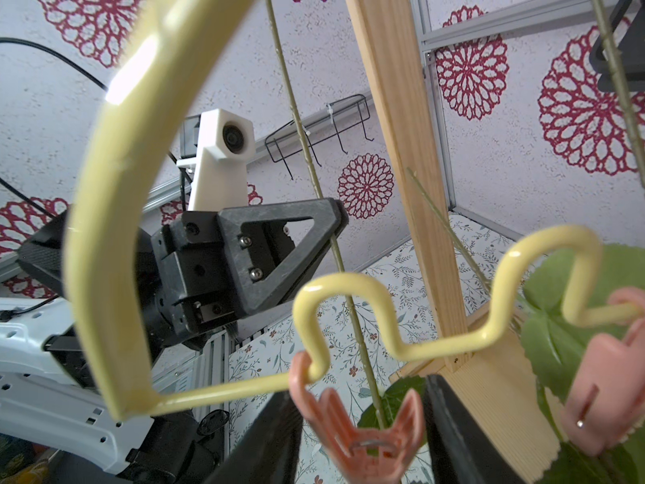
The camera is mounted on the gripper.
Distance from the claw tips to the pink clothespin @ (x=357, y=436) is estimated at 13 mm.
